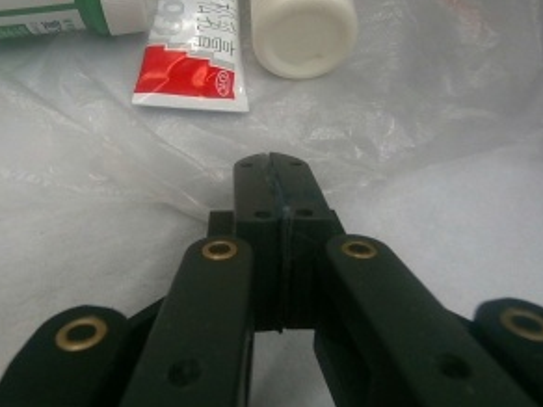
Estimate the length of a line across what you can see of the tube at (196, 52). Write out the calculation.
True size ≈ 3.0 cm
Endpoints: (144, 52), (240, 52)
Size in the image = 240 - 144 = 96 px
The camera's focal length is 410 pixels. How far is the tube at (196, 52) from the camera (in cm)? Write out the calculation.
Depth = focal length · true size / size in the image = 410 · 3.0 / 96 = 12.8 cm
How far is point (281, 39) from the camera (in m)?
0.118
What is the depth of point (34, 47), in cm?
12.7
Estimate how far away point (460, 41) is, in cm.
14.6
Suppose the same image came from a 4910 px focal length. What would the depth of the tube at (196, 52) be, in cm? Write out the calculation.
Depth = focal length · true size / size in the image = 4910 · 3.0 / 96 = 153.4 cm
